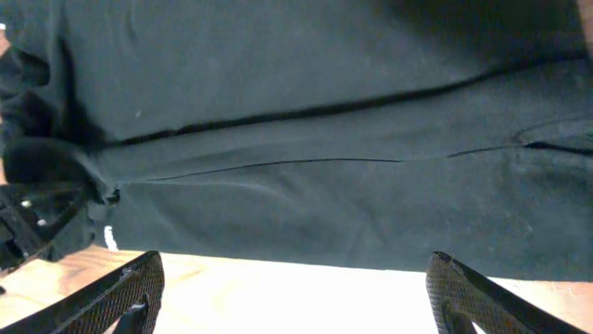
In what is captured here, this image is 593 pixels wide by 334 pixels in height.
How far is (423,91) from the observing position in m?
0.192

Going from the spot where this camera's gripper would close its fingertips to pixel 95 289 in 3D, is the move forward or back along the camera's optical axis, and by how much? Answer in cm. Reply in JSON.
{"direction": "back", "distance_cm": 2.2}

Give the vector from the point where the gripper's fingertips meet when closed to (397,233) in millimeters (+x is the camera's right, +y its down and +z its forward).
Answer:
(75, 14, 122)

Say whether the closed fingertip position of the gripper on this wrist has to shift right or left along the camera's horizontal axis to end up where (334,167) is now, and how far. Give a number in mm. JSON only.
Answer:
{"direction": "right", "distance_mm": 31}

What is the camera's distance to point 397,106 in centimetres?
20.0

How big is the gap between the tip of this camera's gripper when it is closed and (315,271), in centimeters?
16.8

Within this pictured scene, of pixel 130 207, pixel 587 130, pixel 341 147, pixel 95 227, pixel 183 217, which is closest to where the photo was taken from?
pixel 587 130

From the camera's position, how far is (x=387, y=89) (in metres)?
0.201

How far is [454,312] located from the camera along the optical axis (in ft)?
0.287

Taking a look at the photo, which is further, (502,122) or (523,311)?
(502,122)

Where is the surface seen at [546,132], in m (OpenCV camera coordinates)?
(0.143, -0.019, 0.169)

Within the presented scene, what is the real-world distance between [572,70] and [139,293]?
225 millimetres

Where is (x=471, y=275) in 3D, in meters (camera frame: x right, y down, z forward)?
(0.048, 0.030, 0.081)

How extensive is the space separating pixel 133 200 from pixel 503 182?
1.132 ft

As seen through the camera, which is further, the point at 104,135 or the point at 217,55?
the point at 104,135

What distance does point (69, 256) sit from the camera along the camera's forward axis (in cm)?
41.9

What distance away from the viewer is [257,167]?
257 mm

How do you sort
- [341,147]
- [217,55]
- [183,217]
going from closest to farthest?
[341,147]
[217,55]
[183,217]

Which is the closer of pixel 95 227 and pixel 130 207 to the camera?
pixel 130 207

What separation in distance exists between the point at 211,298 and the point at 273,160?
17.2 centimetres

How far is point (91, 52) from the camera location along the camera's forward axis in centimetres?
31.7

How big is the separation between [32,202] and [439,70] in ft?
1.180

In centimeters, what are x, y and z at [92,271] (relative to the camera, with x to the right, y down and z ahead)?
(-27.3, 14.3, 40.3)

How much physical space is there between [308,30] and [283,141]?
0.276ft

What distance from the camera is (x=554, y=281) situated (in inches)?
7.13

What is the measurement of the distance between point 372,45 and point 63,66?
1.117 ft

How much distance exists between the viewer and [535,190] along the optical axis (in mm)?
176
